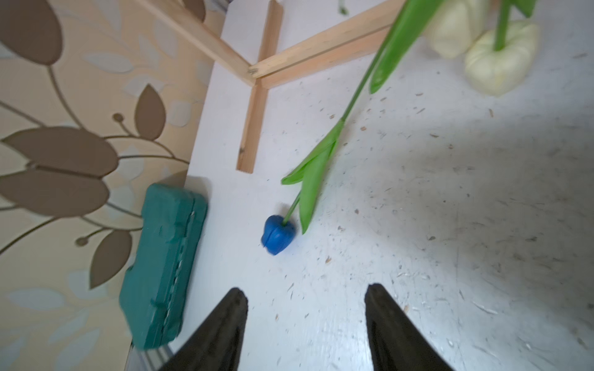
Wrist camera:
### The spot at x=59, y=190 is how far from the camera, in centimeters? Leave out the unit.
37

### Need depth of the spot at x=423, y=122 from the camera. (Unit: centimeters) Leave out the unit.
18

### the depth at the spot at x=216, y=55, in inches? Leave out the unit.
11

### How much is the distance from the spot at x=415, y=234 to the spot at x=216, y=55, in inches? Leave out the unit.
12

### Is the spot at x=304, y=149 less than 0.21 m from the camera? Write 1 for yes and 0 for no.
0

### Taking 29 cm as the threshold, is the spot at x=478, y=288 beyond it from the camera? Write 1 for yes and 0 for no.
0

